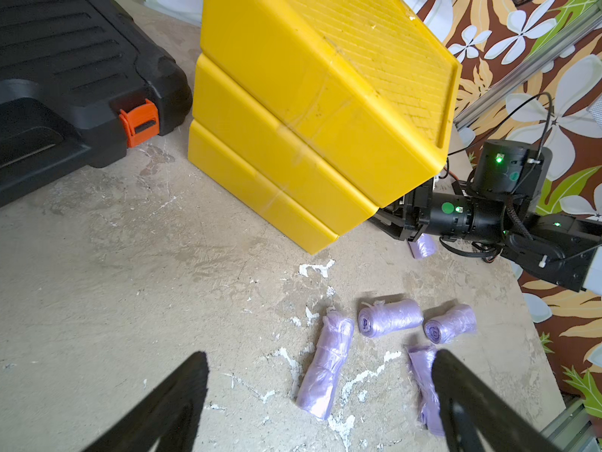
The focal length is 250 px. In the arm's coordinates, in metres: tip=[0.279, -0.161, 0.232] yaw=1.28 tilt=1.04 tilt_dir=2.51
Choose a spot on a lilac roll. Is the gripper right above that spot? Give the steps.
Lilac roll: pixel (315, 397)
Where the gripper would land: (222, 364)
Offset right in the image: about 0.097 m
Offset up in the image: about -0.030 m
Image right, in the arm's axes = (cos(yaw), sin(yaw)) = (cos(1.28), sin(1.28)) = (0.287, 0.958)
Image up, in the arm's axes = (-sin(yaw), cos(yaw)) = (-0.958, 0.287)
Move = offset right * image right + offset up * image up = 0.097 * (0.287, 0.958) + (-0.030) * (-0.958, 0.287) = (0.057, 0.084) m
Target = tip + move = (0.279, -0.161) + (0.057, 0.084) = (0.336, -0.077) m
Distance to move = sqrt(0.057^2 + 0.084^2) = 0.102 m
Lined up (within 0.02 m)? 0.102 >= 0.02, so no
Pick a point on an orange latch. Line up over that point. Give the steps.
Orange latch: pixel (139, 121)
Where the gripper would land: (222, 364)
Offset right in the image: about -0.126 m
Offset up in the image: about 0.210 m
Image right, in the arm's axes = (cos(yaw), sin(yaw)) = (cos(1.28), sin(1.28)) = (0.287, 0.958)
Image up, in the arm's axes = (-sin(yaw), cos(yaw)) = (-0.958, 0.287)
Move = offset right * image right + offset up * image up = -0.126 * (0.287, 0.958) + 0.210 * (-0.958, 0.287) = (-0.237, -0.060) m
Target = tip + move = (0.279, -0.161) + (-0.237, -0.060) = (0.042, -0.221) m
Distance to move = sqrt((-0.237)^2 + (-0.060)^2) = 0.244 m
Lined up before the move (within 0.02 m)? 0.244 >= 0.02, so no
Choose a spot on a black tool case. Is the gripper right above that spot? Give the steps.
Black tool case: pixel (67, 69)
Where the gripper would land: (222, 364)
Offset right in the image: about -0.181 m
Offset up in the image: about 0.217 m
Image right, in the arm's axes = (cos(yaw), sin(yaw)) = (cos(1.28), sin(1.28)) = (0.287, 0.958)
Image up, in the arm's axes = (-sin(yaw), cos(yaw)) = (-0.958, 0.287)
Move = offset right * image right + offset up * image up = -0.181 * (0.287, 0.958) + 0.217 * (-0.958, 0.287) = (-0.260, -0.111) m
Target = tip + move = (0.279, -0.161) + (-0.260, -0.111) = (0.019, -0.272) m
Distance to move = sqrt((-0.260)^2 + (-0.111)^2) = 0.283 m
Lined up (within 0.02 m)? 0.283 >= 0.02, so no
